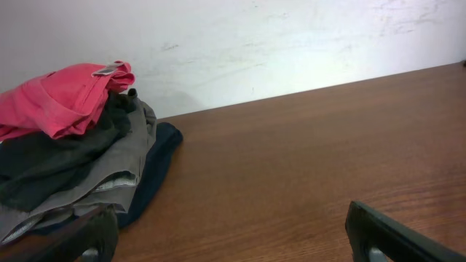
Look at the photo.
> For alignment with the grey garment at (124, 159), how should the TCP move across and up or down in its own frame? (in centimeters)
The alignment correction needed for the grey garment at (124, 159) in the gripper frame is 14.6cm left and 10.0cm down.
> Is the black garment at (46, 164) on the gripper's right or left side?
Left, I think.
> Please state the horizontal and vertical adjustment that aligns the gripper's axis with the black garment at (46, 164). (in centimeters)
Aligning the claw with the black garment at (46, 164) in the gripper's own frame takes 22.6cm left and 8.8cm down.
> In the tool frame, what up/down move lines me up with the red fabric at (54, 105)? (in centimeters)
The up/down move of the end effector in its own frame that lines it up with the red fabric at (54, 105) is 2.8cm down.
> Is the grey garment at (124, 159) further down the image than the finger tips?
No.
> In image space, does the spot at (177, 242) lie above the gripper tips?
No.
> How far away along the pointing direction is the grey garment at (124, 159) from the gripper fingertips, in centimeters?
The grey garment at (124, 159) is 19.6cm ahead.
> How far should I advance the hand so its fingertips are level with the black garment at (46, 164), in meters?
Estimated 0.165m.
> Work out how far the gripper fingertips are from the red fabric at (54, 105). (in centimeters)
The fingertips are 31.0cm from the red fabric at (54, 105).
